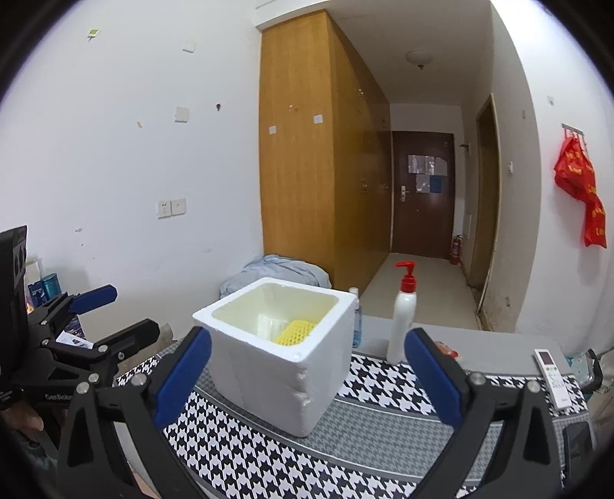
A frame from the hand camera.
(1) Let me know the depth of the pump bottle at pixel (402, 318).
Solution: ~0.37 m
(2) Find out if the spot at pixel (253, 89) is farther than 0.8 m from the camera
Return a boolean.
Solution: true
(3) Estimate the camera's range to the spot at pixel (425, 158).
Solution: ~3.09 m
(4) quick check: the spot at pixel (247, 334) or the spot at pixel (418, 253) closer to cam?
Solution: the spot at pixel (247, 334)
